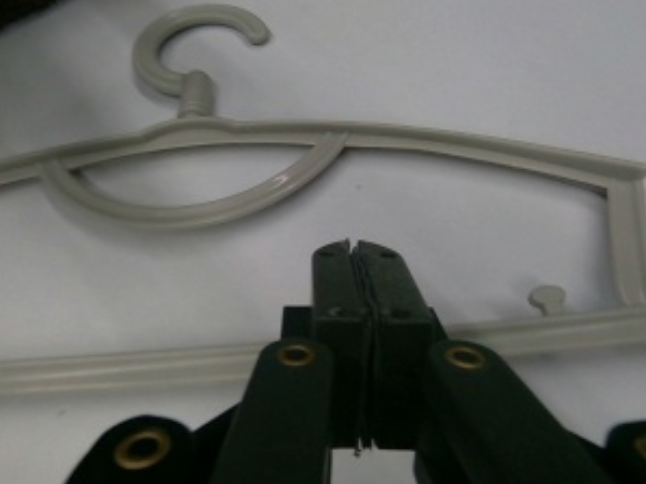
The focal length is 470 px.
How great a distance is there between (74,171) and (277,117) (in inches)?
3.41

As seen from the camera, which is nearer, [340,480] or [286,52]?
[340,480]

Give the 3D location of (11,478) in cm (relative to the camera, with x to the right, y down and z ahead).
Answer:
(-9.2, 7.0, 13.4)

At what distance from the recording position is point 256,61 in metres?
0.22

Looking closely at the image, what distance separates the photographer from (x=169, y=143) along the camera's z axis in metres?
0.19

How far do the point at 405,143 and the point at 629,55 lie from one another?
0.368 feet

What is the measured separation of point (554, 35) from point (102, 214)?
21.1 centimetres

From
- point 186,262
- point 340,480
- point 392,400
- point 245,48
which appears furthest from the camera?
point 245,48

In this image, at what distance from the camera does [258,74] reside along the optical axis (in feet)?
0.70

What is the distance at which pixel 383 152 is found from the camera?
18.8cm

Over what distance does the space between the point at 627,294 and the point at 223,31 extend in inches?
8.06

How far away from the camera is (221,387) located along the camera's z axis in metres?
0.14

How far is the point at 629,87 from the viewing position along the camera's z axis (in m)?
0.20

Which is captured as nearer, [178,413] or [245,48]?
[178,413]

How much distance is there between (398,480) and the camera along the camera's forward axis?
130 mm

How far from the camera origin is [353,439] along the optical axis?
0.07m

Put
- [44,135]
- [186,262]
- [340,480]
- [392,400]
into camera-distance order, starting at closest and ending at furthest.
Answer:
[392,400] < [340,480] < [186,262] < [44,135]

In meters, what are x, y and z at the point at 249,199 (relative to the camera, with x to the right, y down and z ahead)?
(-0.028, -0.016, 0.177)

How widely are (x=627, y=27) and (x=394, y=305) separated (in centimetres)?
21.8

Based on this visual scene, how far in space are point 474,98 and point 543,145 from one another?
0.127 ft

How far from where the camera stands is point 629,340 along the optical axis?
0.443 ft

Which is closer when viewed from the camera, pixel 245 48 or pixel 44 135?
pixel 44 135

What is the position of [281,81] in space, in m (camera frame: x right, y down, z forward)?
(-0.019, -0.072, 0.211)
